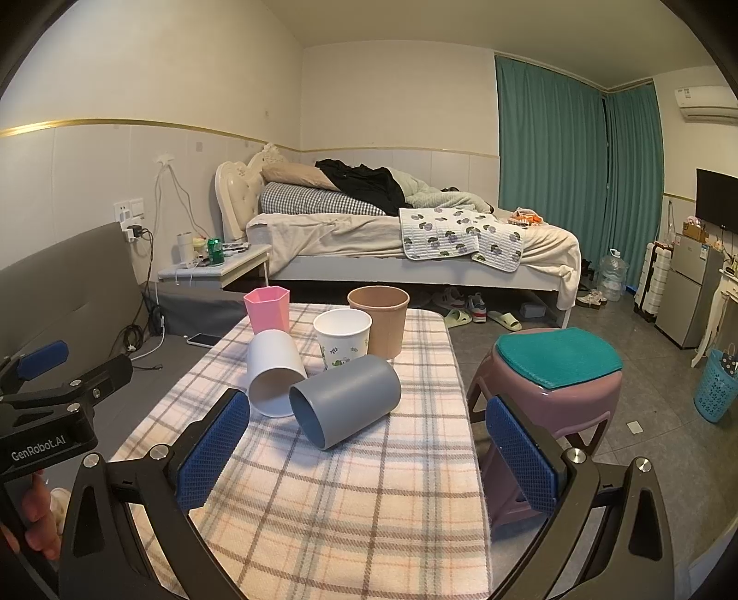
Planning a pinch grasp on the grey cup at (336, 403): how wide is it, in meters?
Approx. 0.066 meters.

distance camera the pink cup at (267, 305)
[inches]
Approx. 14.8 inches.

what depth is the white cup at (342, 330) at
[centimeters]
Approx. 35.0 centimeters.

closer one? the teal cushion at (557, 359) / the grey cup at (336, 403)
The grey cup.

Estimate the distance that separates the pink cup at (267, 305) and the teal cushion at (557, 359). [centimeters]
Approx. 52.7 centimeters.

